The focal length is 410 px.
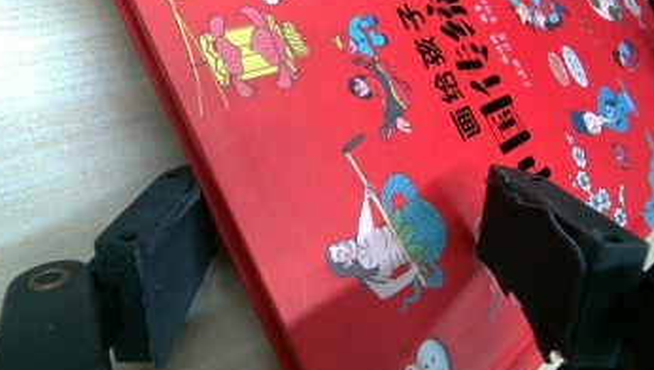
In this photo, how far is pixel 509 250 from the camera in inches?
3.62

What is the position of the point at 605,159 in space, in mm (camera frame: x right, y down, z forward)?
(109, -10, 164)

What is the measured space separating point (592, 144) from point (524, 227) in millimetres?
101

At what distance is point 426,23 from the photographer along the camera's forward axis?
13.0 centimetres

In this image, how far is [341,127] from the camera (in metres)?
0.098

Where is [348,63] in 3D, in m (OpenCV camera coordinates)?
(0.005, -0.031, 0.105)

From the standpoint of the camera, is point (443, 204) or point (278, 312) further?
point (443, 204)

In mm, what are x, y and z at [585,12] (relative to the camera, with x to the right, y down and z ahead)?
(116, -78, 185)

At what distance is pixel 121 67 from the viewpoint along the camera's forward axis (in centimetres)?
10.5

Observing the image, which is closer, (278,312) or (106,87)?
(278,312)

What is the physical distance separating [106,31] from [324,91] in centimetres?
6.1

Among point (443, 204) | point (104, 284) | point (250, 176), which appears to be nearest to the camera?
point (104, 284)

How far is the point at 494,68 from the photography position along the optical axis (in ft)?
0.470

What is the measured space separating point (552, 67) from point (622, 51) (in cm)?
5.5

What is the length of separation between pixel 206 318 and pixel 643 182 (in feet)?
0.589

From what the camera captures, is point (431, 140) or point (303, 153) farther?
point (431, 140)

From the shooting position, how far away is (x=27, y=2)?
98 millimetres

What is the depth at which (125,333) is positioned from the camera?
0.065m

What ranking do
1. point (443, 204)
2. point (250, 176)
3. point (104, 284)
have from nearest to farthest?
point (104, 284)
point (250, 176)
point (443, 204)

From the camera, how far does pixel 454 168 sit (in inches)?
4.58

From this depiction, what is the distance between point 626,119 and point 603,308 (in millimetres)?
144

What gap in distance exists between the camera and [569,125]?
157mm

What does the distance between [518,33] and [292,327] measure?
0.471ft
